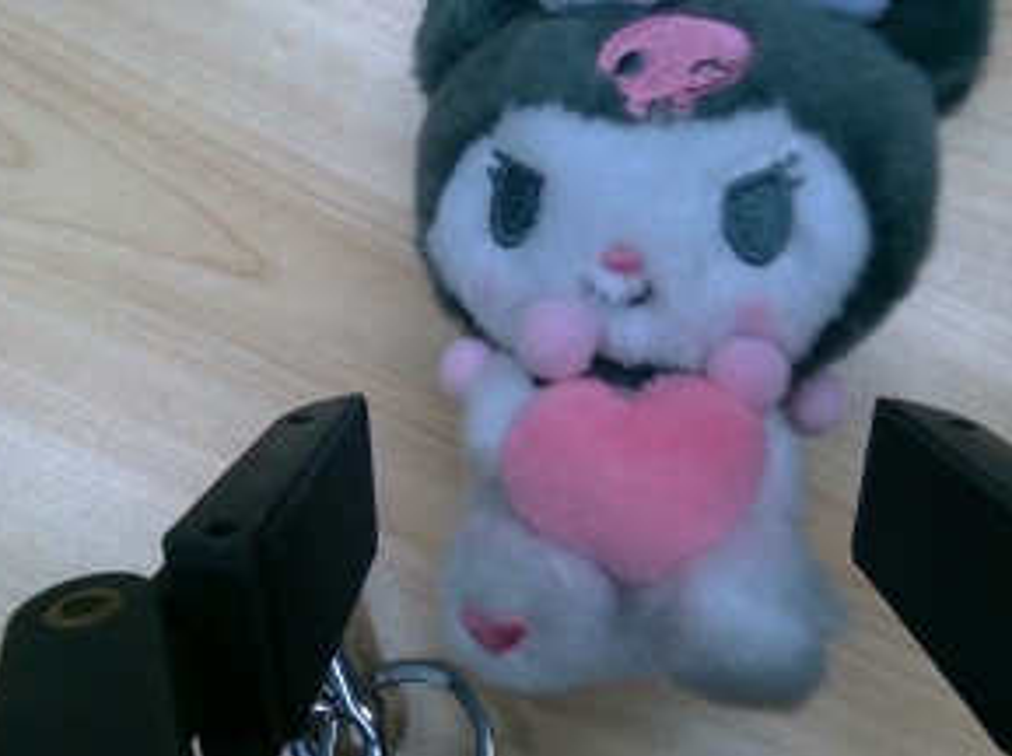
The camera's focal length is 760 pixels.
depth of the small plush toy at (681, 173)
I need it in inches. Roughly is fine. approximately 4 in
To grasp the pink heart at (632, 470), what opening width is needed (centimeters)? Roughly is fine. approximately 3 cm
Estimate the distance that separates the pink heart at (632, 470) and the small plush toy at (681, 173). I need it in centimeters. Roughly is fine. approximately 4 cm
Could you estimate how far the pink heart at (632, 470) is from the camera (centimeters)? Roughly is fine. approximately 9 cm
